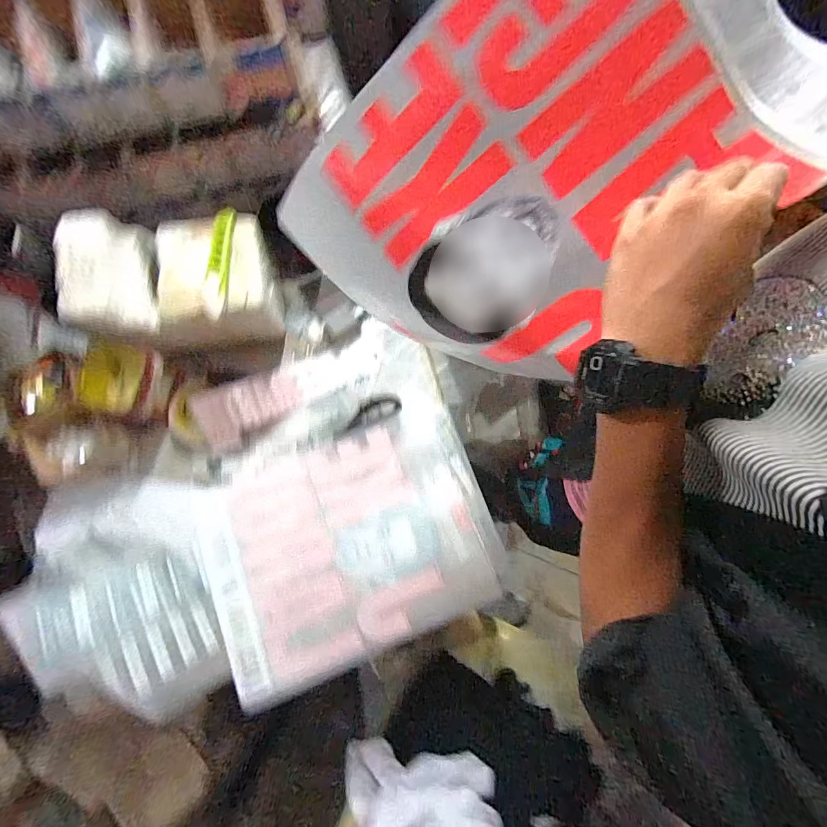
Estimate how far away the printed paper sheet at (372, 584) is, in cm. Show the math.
Edge pixels: (214, 605), (481, 497)
Real size ≈ 40.8 cm
Size in the image = √((481 − 214)² + (605 − 497)²) = 288 px
Focal length ≈ 380 px
Distance = focal length × real size ÷ size in the image = 380 × 40.8 ÷ 288 = 53.8 cm
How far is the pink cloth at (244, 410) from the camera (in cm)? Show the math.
Edge pixels: (194, 430), (302, 392)
Real size ≈ 16.9 cm
Size in the image = √((302 − 194)² + (430 − 392)²) = 114 px
Distance = focal length × real size ÷ size in the image = 380 × 16.9 ÷ 114 = 56.3 cm
